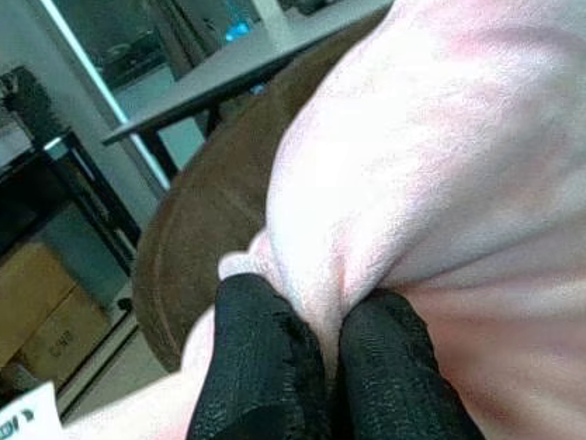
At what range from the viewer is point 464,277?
10.6 cm

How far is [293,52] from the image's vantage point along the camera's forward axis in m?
0.883

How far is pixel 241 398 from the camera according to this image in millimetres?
64

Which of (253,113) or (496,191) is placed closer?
(496,191)

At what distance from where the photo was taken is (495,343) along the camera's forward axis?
0.115 meters

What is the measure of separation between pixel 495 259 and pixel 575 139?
0.031 meters

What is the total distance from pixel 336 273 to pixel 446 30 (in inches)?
2.55

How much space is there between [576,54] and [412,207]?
0.189 ft

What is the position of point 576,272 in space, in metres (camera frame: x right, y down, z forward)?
(0.059, 0.011, 0.120)

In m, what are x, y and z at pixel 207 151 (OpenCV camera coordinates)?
(-0.122, -0.096, 0.803)

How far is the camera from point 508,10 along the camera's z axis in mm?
117

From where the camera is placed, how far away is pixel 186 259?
0.748m

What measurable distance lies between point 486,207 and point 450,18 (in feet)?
0.149

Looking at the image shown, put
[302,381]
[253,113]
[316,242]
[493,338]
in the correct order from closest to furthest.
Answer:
[302,381]
[316,242]
[493,338]
[253,113]

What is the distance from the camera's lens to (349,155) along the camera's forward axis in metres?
0.101

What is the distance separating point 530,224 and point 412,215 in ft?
0.099

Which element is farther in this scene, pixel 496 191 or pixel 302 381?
pixel 496 191

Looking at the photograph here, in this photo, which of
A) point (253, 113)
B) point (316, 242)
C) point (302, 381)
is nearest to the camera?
point (302, 381)

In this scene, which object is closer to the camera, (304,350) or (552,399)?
(304,350)

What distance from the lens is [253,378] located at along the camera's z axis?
0.216ft

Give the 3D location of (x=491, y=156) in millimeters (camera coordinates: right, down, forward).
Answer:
(34, -11, 100)

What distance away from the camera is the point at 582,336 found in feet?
0.393
